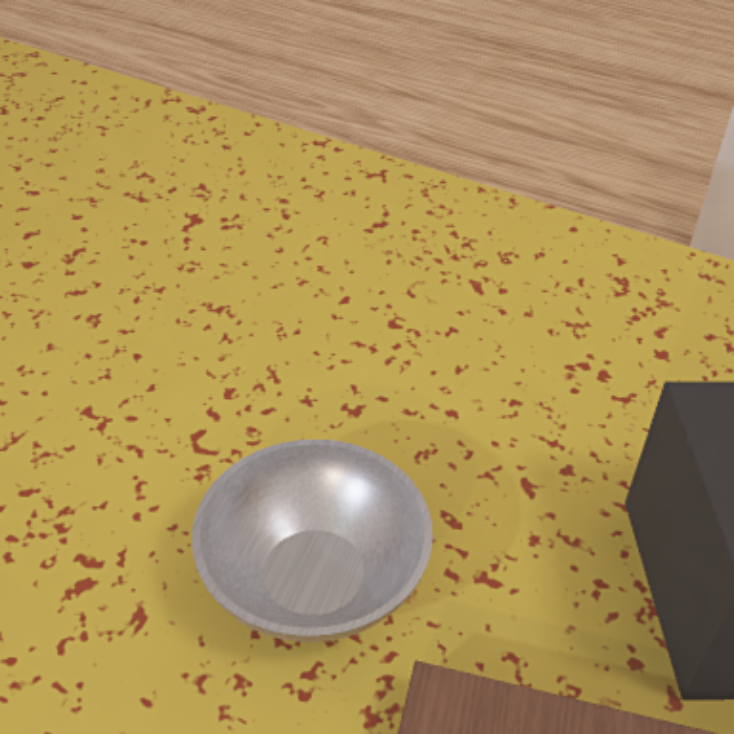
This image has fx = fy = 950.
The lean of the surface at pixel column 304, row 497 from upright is 48°.
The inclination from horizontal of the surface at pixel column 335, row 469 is 58°.
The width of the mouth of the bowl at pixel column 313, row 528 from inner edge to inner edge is 109 millimeters.
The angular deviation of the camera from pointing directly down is 47°.
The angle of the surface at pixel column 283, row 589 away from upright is 90°.
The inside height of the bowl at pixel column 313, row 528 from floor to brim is 35 millimeters.
